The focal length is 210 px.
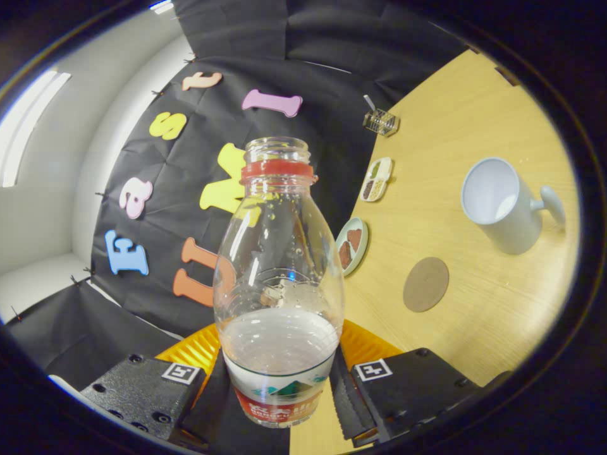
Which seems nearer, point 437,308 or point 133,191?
point 437,308

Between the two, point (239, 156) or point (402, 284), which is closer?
point (402, 284)

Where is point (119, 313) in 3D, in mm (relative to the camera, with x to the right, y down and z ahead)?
(-913, 496, 638)

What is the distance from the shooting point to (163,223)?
0.820m

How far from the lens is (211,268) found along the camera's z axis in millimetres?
814

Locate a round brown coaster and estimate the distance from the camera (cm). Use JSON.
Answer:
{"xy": [426, 284], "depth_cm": 27.0}

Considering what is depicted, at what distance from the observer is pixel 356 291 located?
494mm

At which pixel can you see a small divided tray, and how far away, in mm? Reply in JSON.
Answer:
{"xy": [376, 179], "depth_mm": 660}

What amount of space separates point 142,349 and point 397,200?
116.3 centimetres

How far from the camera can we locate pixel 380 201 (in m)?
0.602

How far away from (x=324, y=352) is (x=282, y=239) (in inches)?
2.30

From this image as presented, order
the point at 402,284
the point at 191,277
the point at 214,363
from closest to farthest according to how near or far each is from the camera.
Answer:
the point at 214,363 → the point at 402,284 → the point at 191,277

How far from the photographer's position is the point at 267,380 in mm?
64

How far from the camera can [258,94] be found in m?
0.816

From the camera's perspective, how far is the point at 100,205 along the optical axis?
0.808 m

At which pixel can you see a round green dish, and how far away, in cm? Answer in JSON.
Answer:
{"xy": [352, 244], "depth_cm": 59.1}

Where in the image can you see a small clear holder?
[379, 121]

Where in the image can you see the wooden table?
(499,315)

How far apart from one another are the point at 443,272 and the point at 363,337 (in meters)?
0.232

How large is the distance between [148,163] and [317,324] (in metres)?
1.190

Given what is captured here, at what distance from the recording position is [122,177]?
0.813 m

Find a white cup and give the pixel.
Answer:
[502,202]

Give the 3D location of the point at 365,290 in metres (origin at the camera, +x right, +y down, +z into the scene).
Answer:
(0.151, 0.167, 0.456)
